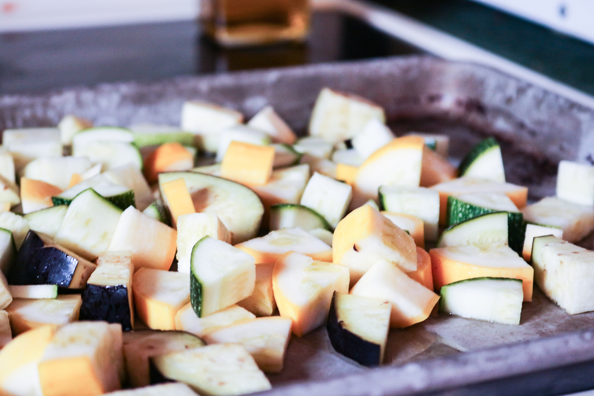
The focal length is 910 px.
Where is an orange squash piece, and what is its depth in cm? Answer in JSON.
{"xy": [480, 265], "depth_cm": 30.9}
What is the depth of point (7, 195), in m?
0.353
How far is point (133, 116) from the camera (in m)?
0.448
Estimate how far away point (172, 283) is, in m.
0.304
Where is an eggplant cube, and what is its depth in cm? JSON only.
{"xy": [49, 264], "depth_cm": 29.6}
